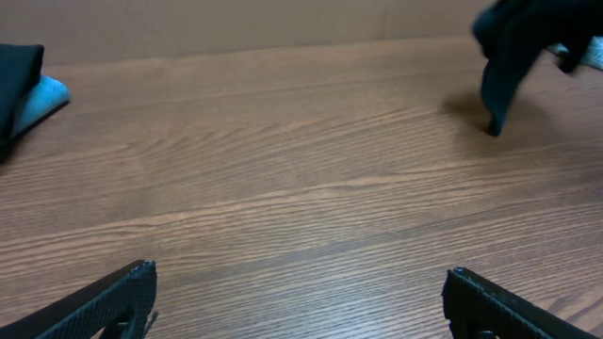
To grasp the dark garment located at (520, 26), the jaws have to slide right.
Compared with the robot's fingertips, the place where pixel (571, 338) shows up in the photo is lower.
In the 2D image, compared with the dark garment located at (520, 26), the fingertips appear lower.
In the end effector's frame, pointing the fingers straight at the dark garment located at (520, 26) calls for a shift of 24 cm to the right and 7 cm up.
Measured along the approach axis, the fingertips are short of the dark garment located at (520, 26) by 29 cm.
